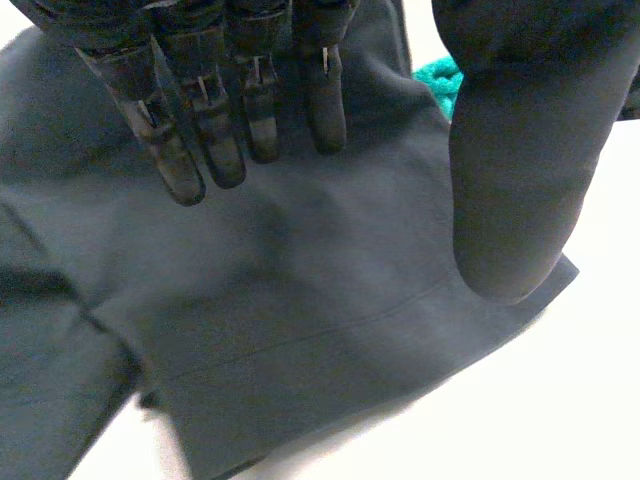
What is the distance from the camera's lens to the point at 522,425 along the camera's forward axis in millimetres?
220

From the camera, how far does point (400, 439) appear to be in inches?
8.99

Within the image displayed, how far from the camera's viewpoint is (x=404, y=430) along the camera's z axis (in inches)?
9.12

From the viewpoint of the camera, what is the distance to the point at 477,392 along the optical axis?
0.238 m

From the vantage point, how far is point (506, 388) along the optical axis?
0.236 metres

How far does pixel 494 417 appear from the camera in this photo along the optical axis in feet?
0.741

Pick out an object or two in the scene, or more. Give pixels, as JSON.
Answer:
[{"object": "teal cloth", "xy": [440, 75]}]
